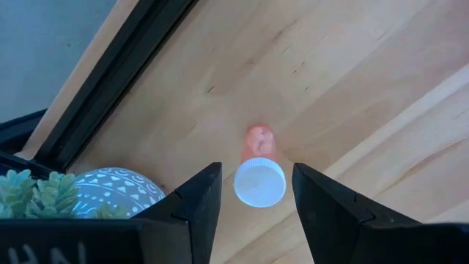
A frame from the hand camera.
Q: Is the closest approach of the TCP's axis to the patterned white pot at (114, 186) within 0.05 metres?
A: no
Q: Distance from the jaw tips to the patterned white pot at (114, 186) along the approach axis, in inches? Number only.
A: 1.5
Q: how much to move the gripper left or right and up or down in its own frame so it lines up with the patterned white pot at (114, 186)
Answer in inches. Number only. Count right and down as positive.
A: -3.5, 1.2
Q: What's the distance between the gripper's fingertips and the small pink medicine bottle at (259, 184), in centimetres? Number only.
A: 0.9
